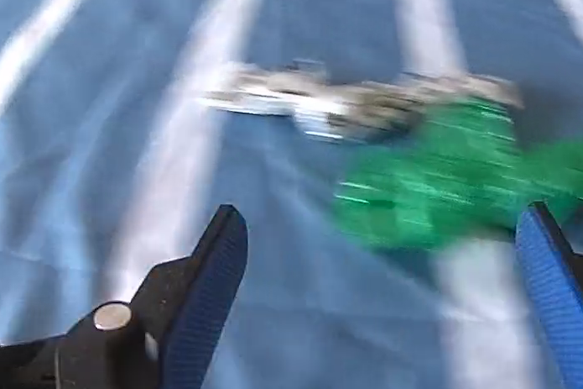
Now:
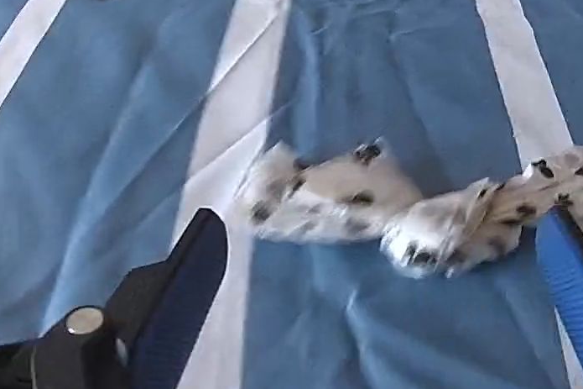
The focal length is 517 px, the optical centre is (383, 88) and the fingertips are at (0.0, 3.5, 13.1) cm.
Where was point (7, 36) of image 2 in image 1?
[47, 7]
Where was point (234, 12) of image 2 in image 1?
out of view
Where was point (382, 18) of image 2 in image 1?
out of view
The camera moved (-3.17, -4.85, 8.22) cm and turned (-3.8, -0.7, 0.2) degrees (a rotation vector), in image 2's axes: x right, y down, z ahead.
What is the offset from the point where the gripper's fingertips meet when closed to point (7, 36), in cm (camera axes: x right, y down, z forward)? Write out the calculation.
In image 1: (47, 7)
Lens distortion: too large to triangulate
Depth by eye ≈ 22.2 cm
Right of the camera ≈ -20.1 cm
Down from the camera ≈ -2.8 cm
From the fingertips = (right, down, depth) - fingertips = (-20.1, -2.8, 22.2) - (0.0, 3.5, 13.1) = (-20.1, -6.3, 9.1) cm
Between the fingers? no
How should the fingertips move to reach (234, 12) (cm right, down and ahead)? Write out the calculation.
In image 1: out of view, so can't triangulate
Depth by eye ≈ 25.2 cm
Right of the camera ≈ -7.5 cm
Down from the camera ≈ -3.8 cm
From the fingertips = (right, down, depth) - fingertips = (-7.5, -3.8, 25.2) - (0.0, 3.5, 13.1) = (-7.5, -7.3, 12.1) cm
Between the fingers? no
